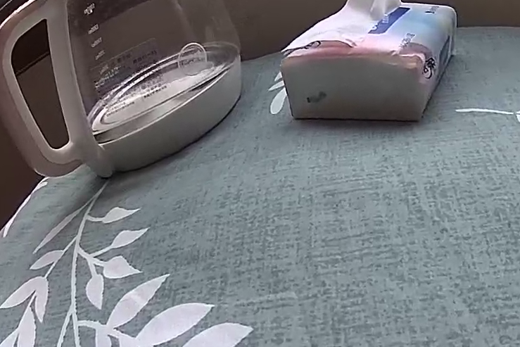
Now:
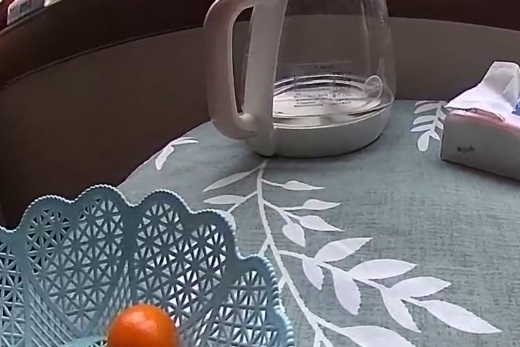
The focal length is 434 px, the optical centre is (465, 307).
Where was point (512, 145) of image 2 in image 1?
[372, 75]
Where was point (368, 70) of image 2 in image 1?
[189, 39]
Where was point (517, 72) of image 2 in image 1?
out of view
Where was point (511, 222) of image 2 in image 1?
[360, 193]
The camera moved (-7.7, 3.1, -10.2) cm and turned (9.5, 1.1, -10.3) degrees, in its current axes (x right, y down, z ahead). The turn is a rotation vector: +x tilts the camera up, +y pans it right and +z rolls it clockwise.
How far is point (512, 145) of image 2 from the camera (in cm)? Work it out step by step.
In image 1: (372, 75)
Lens distortion: too large to triangulate
Estimated depth ≈ 34.8 cm
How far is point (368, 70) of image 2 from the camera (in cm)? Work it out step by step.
In image 1: (189, 39)
Lens distortion: too large to triangulate
Estimated depth ≈ 34.6 cm
